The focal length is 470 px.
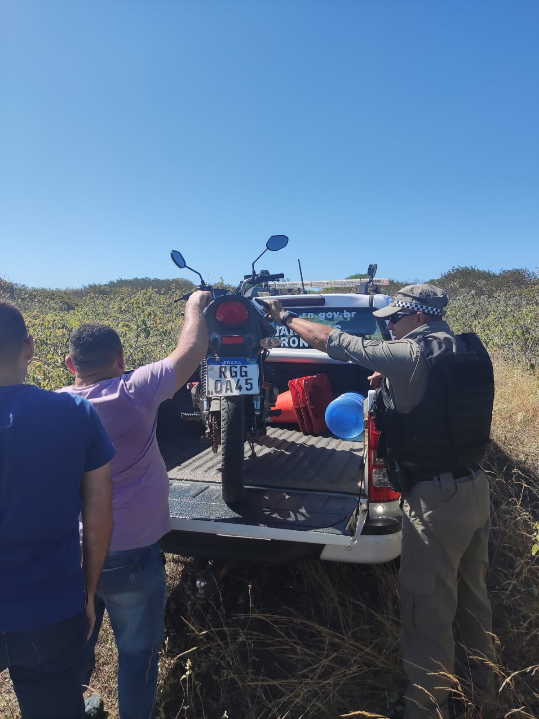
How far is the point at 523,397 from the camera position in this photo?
221 inches

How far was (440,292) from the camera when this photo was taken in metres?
2.49

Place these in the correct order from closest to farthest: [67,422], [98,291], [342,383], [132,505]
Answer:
[67,422], [132,505], [342,383], [98,291]

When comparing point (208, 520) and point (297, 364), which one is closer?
point (208, 520)

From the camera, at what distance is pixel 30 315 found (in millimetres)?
6820

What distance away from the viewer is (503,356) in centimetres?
821

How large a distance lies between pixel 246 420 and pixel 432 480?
1579mm

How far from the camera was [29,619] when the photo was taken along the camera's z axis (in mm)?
1440

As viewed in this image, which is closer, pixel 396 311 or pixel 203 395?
pixel 396 311

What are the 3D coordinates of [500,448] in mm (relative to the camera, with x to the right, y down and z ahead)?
(2217, 856, 4555)

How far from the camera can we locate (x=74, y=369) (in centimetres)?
201

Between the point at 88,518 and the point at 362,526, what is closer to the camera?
the point at 88,518

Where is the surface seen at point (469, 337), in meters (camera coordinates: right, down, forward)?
(0.99, -0.11, 2.34)

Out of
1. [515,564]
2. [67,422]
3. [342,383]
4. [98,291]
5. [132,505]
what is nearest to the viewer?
[67,422]

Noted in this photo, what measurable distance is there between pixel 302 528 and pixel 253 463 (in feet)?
4.10

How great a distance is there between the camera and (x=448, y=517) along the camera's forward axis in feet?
6.97

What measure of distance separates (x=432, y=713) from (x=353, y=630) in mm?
571

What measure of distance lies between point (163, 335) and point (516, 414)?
17.8 ft

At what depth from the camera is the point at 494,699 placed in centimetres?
216

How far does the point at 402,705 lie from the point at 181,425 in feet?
9.08

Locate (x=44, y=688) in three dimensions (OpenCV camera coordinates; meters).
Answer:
(-0.70, 1.02, 1.47)

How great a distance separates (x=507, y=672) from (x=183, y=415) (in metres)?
2.59

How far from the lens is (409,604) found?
2.15 meters
